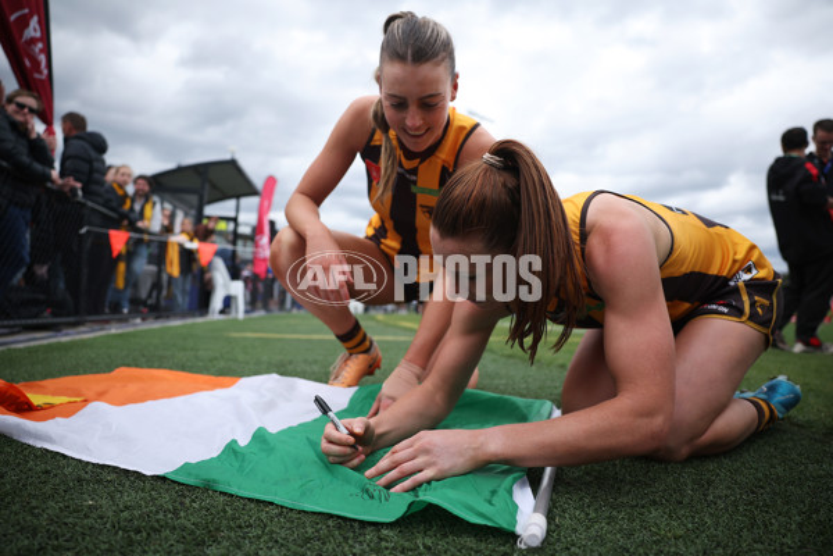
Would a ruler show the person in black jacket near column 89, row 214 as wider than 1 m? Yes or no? no
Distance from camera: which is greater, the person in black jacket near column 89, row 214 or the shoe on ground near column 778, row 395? the person in black jacket
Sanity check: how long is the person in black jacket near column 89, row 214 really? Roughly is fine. 1.4 m
